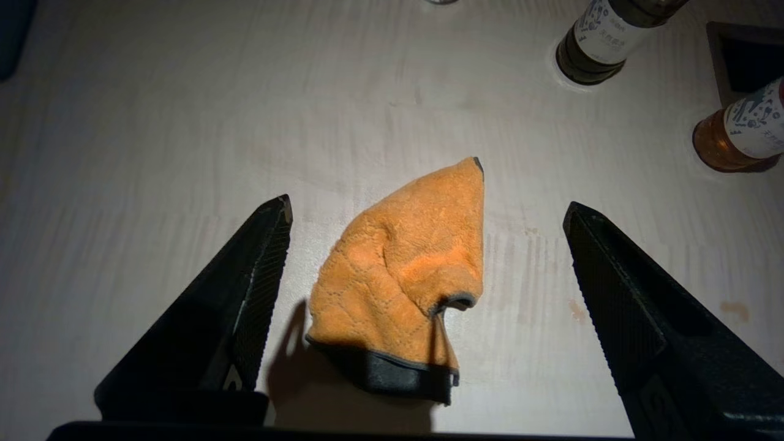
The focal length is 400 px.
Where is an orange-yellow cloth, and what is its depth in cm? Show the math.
Pixel: (401, 270)
Edges: (383, 353), (421, 177)
Apparent span = √((421 − 383)² + (353 − 177)²) = 180 px
Real span ≈ 15.1 cm
Depth = focal length × real span ÷ apparent span = 400 × 15.1 ÷ 180 = 33.6 cm
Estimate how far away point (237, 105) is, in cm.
38.2
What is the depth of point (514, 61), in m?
0.432
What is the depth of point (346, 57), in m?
0.409
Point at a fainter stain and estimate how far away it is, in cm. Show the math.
Pixel: (733, 308)
Edges: (720, 305), (749, 315)
Apparent span = √((749 − 720)² + (315 − 305)²) = 31 px
Real span ≈ 3.2 cm
Depth = focal length × real span ÷ apparent span = 400 × 3.2 ÷ 31 = 41.3 cm
